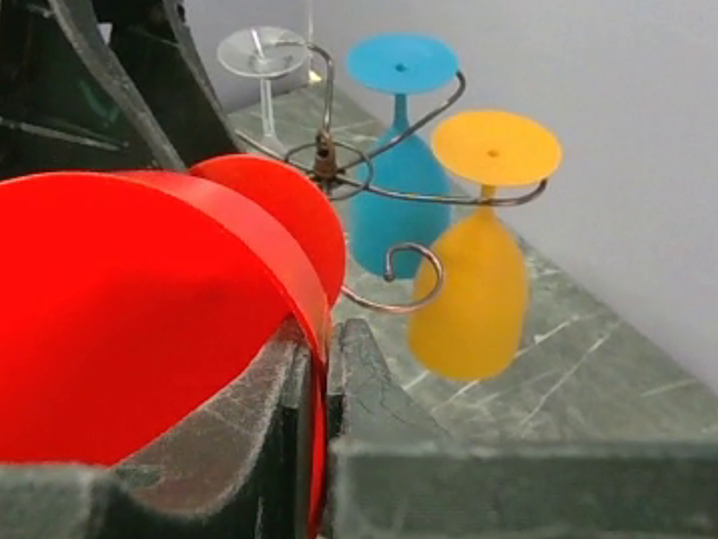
Between the point at [692, 35] and the point at [402, 347], what's closest to the camera?
the point at [692, 35]
Of the point at [15, 473] and the point at [448, 391], which one is farther from the camera?
the point at [448, 391]
What's the z-distance of the point at [295, 23] from the camera?
1.056 m
How much distance separates the camera from the point at [592, 485]?
0.034 m
Give me the depth of the point at [680, 153].
0.682 m
